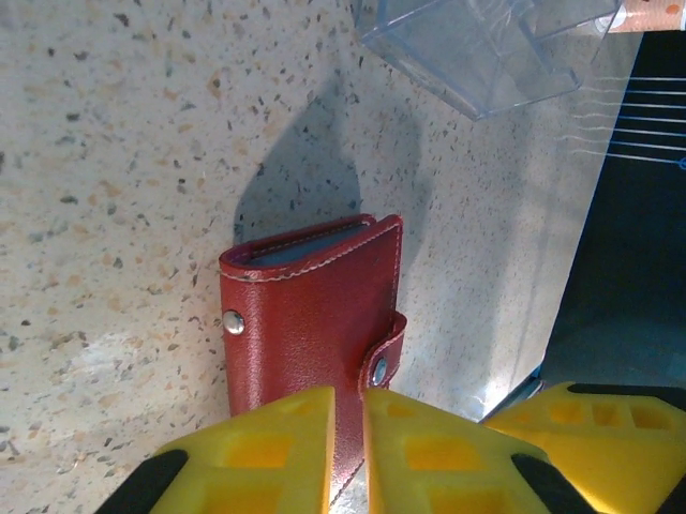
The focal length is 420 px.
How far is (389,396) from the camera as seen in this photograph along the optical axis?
0.083 meters

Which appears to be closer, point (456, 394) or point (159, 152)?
point (159, 152)

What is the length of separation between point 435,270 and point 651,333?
534 millimetres

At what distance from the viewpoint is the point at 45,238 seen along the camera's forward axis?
8.0 cm

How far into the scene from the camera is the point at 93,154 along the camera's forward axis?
0.083 m

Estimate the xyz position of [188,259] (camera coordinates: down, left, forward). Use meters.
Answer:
(0.001, 0.039, 0.106)

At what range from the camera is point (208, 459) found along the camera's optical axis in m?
0.061

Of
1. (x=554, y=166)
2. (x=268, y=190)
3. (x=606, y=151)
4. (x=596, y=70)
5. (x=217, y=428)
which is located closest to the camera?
(x=217, y=428)

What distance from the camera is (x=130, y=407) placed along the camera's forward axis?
0.104 metres

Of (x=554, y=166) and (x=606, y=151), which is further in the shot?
(x=606, y=151)

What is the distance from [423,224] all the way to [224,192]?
117 millimetres

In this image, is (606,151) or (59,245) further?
(606,151)

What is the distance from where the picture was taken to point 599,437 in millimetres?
127

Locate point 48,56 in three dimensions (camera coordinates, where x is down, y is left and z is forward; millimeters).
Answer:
(-35, 52, 73)

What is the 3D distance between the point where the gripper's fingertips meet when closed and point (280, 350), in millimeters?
27

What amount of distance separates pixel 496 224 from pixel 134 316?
247 mm

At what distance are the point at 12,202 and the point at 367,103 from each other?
0.350 ft

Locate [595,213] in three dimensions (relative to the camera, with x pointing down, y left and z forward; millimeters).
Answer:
(-64, -379, 621)

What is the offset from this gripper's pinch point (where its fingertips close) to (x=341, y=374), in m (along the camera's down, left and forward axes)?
(0.004, 0.002, 0.043)

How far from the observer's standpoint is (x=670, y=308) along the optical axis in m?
0.571

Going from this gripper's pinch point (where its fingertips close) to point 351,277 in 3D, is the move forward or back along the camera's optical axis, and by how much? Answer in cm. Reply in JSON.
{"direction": "forward", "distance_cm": 3.6}

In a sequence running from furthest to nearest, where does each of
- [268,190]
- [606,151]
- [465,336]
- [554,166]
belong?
[606,151]
[554,166]
[465,336]
[268,190]

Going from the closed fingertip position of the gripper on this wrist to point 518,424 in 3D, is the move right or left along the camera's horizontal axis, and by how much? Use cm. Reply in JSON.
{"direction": "right", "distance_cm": 5.7}

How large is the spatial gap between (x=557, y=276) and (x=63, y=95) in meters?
0.560

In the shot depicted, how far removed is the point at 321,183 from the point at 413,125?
58 mm

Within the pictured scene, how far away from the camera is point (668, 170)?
573 millimetres

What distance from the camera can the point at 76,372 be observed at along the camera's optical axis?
0.301ft
